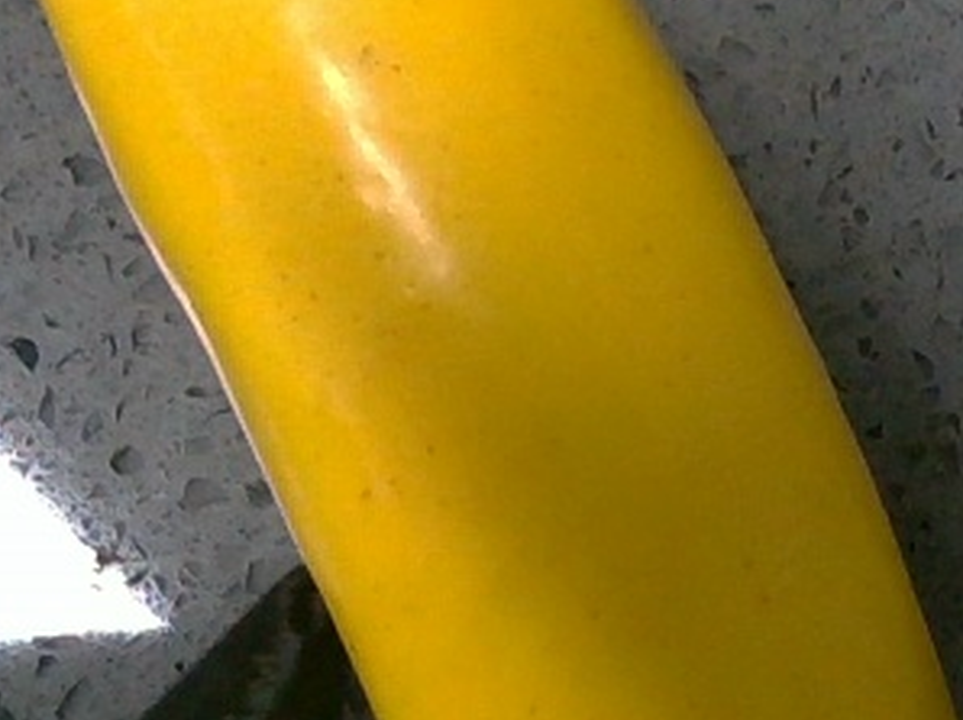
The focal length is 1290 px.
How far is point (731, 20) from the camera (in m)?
0.121
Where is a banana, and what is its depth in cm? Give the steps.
Location: (428, 179)
Endpoints: (232, 392), (734, 187)
Size in the image = √((734 - 232)² + (392 - 187)²) = 542 px
Physical size ≈ 3.5 cm
Depth = focal length × physical size / size in the image = 1290 × 3.5 / 542 = 8.3 cm
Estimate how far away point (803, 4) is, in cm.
12.3
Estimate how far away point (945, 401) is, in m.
0.121
